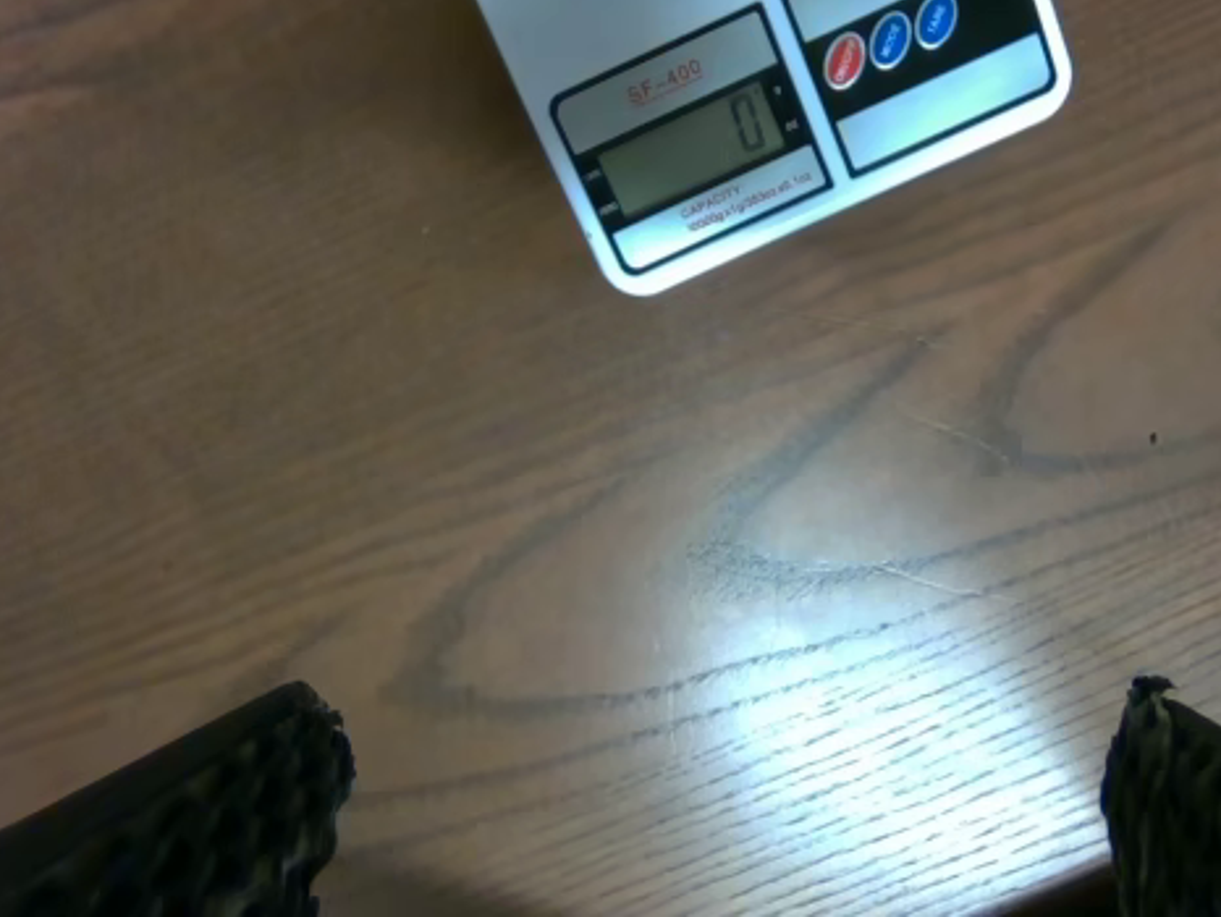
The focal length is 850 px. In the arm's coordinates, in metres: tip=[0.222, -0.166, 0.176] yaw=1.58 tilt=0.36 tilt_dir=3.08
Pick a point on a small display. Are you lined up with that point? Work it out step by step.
Small display: pixel (719, 140)
Spot straight below the gripper: (716, 496)
Error right in the picture: about 0.000 m
Error up in the picture: about 0.108 m
Picture right, in the arm's axes = (cos(yaw), sin(yaw)) = (cos(1.58), sin(1.58)) = (-0.009, 1.000)
Picture up, in the arm's axes = (-sin(yaw), cos(yaw)) = (-1.000, -0.009)
Move = error right * picture right + error up * picture up = 0.000 * (-0.009, 1.000) + 0.108 * (-1.000, -0.009) = (-0.108, -0.001) m
New position = tip + move = (0.222, -0.166) + (-0.108, -0.001) = (0.114, -0.167) m
Distance to move = sqrt((-0.108)^2 + (-0.001)^2) = 0.108 m
Lined up (within 0.02 m)? 0.108 >= 0.02, so no
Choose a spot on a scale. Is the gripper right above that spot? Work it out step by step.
Scale: pixel (742, 95)
Spot straight below the gripper: (716, 496)
Error right in the picture: about 0.006 m
Error up in the picture: about 0.120 m
Picture right, in the arm's axes = (cos(yaw), sin(yaw)) = (cos(1.58), sin(1.58)) = (-0.009, 1.000)
Picture up, in the arm's axes = (-sin(yaw), cos(yaw)) = (-1.000, -0.009)
Move = error right * picture right + error up * picture up = 0.006 * (-0.009, 1.000) + 0.120 * (-1.000, -0.009) = (-0.120, 0.005) m
New position = tip + move = (0.222, -0.166) + (-0.120, 0.005) = (0.102, -0.161) m
Distance to move = sqrt((-0.120)^2 + 0.005^2) = 0.120 m
Lined up (within 0.02 m)? 0.120 >= 0.02, so no
